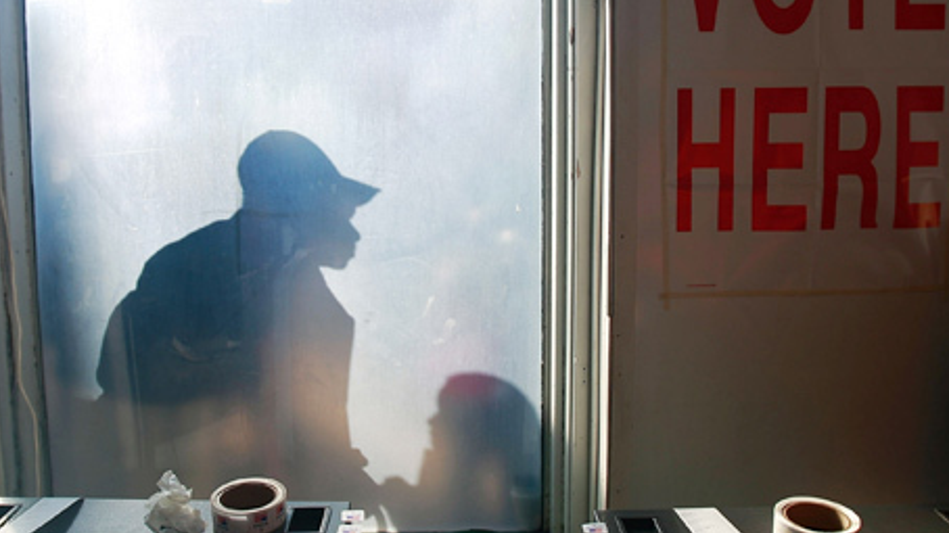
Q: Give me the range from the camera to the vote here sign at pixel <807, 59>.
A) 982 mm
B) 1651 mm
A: B
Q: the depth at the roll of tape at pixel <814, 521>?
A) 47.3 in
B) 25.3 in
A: A
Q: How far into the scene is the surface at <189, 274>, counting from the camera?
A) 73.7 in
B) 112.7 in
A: A
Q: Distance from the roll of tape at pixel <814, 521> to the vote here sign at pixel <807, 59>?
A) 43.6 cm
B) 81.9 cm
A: B
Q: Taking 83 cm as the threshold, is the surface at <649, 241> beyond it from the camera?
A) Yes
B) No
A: A
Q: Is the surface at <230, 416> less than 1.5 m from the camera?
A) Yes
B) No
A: B
